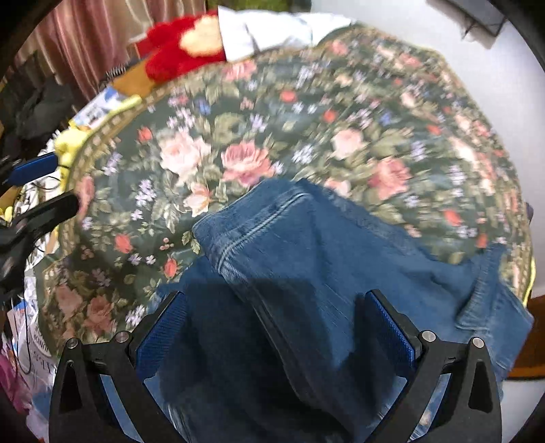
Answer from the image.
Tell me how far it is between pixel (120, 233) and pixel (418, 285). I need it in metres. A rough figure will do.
0.31 m

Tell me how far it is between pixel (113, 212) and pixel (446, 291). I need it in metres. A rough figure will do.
0.36 m

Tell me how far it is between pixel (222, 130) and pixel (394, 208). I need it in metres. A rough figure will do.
0.22 m

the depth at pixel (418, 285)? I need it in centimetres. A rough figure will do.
16 cm

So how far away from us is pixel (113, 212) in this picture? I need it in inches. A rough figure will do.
7 in

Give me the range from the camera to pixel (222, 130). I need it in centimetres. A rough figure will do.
23 cm

